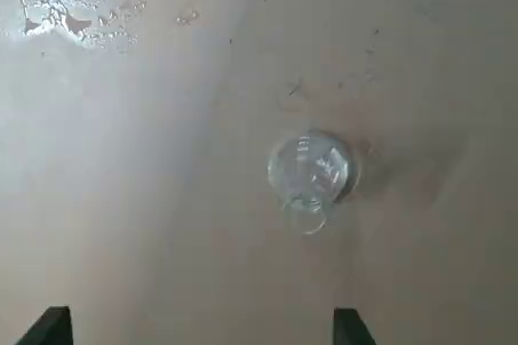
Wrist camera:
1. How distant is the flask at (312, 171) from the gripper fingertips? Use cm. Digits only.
34.8
